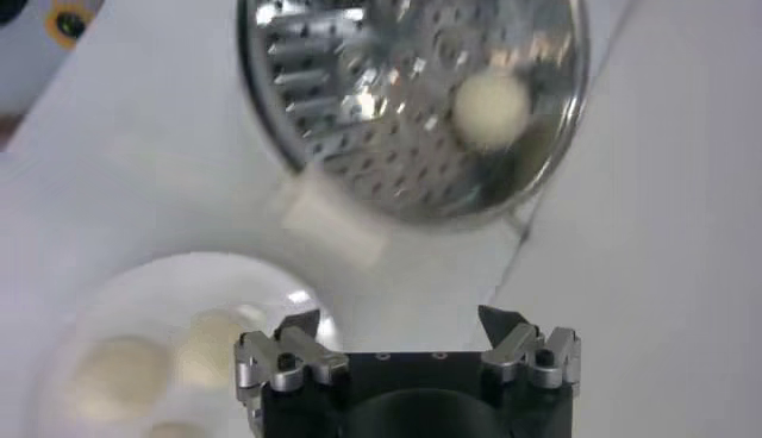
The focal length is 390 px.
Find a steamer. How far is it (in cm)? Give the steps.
Position in the image: (393, 108)
Edges: (257, 111), (579, 111)
Apparent span = 579 - 257 = 322 px
Real span ≈ 27.2 cm
Depth = focal length × real span / apparent span = 390 × 27.2 / 322 = 32.9 cm
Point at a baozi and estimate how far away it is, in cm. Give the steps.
Position in the image: (491, 108)
Edges: (462, 138), (519, 81)
Apparent span = √((519 - 462)² + (138 - 81)²) = 81 px
Real span ≈ 7.3 cm
Depth = focal length × real span / apparent span = 390 × 7.3 / 81 = 35.1 cm
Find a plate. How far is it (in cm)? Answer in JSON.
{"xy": [143, 286], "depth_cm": 39.4}
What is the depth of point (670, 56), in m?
0.56
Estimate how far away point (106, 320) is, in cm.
38.7
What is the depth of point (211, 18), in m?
0.42
